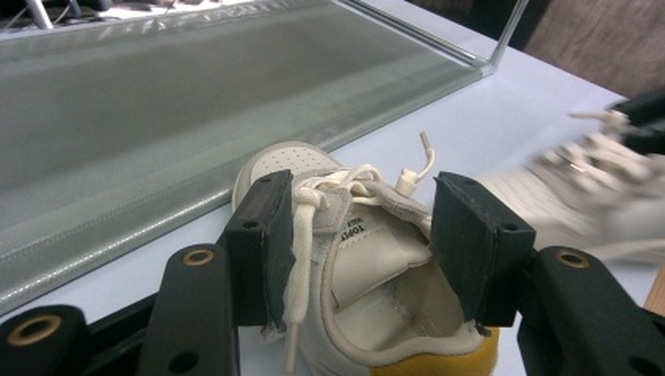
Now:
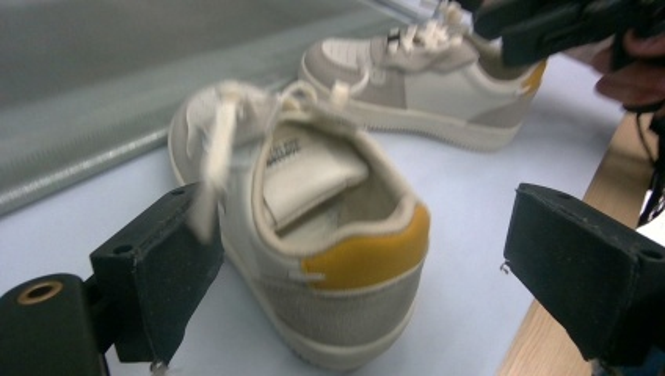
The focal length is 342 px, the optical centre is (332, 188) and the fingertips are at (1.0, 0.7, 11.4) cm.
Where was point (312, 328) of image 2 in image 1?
out of view
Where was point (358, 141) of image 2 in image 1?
[422, 227]
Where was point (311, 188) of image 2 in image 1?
[374, 272]
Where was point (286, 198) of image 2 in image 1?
[349, 279]
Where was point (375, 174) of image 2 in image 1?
[437, 260]
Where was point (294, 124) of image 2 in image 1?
[358, 204]
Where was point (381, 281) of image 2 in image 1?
out of view
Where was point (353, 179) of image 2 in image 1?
[415, 263]
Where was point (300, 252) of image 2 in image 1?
[369, 360]
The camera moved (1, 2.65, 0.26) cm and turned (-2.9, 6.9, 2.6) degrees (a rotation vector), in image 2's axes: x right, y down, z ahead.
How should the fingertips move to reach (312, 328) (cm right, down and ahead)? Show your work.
Match in image 1: out of view, so can't triangulate
Depth: about 11.6 cm
Right of the camera = (x - centre x) * depth / focal length = (312 - 332) * 11.6 / 342 = -0.7 cm
Down from the camera = (y - centre y) * depth / focal length = (328 - 188) * 11.6 / 342 = 4.7 cm
Offset = (right, down, depth) - fingertips = (-0.7, 4.7, 11.6) - (1.0, 0.7, 11.4) = (-1.7, 4.0, 0.2) cm
Between the fingers? no
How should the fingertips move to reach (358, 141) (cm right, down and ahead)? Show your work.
Match in image 1: (422, 227)
Lens distortion: small
With the camera's turn undone = (422, 227) rotated by (2.9, -6.9, -2.6) degrees = (380, 206)
Disparity in y = 206 - 141 = 65 px
Pixels from centre = 206 - 188 = 18 px
Depth = (focal length * move down - pixels from centre * move ahead) / disparity = (342 * 2.65 - 18 * 0.26) / 65 = (906.3 - 4.68) / 65 = 901.62 / 65 = 13.9 cm
Right of the camera = (x - centre x) * depth / focal length = (358 - 332) * 13.9 / 342 = 1.1 cm
Down from the camera = (y - centre y) * depth / focal length = (141 - 188) * 13.9 / 342 = -1.9 cm
Offset = (right, down, depth) - fingertips = (1.1, -1.9, 13.9) - (1.0, 0.7, 11.4) = (0.1, -2.6, 2.5) cm
Between the fingers? no
